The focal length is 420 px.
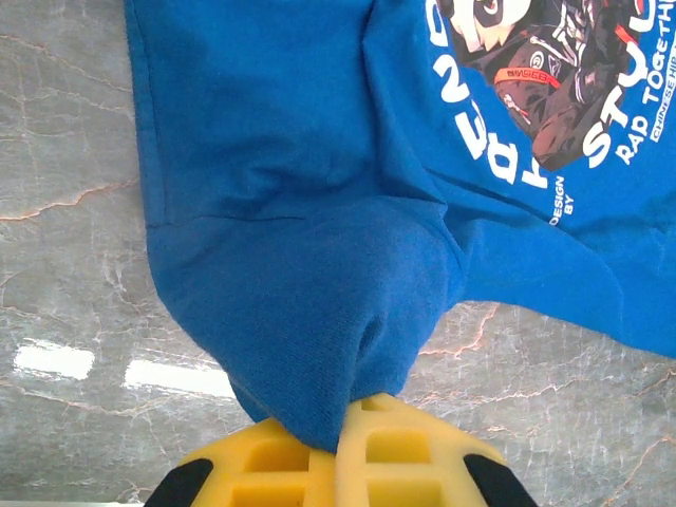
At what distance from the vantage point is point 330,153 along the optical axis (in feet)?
0.74

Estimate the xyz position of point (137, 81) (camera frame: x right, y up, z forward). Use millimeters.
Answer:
(-92, 82, 195)

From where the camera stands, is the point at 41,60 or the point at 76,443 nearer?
the point at 41,60

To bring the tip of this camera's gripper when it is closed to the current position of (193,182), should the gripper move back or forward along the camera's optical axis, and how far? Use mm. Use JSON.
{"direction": "forward", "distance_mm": 114}

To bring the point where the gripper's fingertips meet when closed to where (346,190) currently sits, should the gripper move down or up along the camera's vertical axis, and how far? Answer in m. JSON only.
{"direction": "up", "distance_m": 0.070}

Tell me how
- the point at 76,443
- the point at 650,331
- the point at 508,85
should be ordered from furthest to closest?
1. the point at 650,331
2. the point at 508,85
3. the point at 76,443

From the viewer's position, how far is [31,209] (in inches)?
7.38

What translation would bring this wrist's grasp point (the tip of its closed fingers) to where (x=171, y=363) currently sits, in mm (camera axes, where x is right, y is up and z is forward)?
(-86, -23, 125)

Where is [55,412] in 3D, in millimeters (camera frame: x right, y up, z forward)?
(-136, -78, 202)

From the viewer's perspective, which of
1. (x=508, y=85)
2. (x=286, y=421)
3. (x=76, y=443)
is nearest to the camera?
(x=286, y=421)

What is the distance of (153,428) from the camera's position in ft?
0.72

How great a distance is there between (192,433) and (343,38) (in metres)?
0.23

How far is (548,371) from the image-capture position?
0.32 metres

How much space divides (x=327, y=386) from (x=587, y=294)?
294 millimetres

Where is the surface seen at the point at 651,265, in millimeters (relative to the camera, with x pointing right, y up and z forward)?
(255, -9, 330)

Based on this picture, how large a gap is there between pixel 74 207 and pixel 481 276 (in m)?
0.23

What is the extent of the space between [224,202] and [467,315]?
17.8cm

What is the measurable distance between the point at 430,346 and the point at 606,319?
0.516 feet

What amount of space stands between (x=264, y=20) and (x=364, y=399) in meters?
0.20

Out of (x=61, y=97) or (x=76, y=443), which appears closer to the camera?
(x=61, y=97)

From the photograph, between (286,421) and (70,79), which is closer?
(286,421)

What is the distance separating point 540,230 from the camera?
0.894 ft

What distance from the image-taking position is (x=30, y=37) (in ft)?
0.59

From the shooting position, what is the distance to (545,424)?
1.071 feet

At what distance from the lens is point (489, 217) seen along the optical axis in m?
0.26

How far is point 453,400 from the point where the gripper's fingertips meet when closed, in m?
0.22

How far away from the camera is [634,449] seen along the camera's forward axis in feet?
1.22
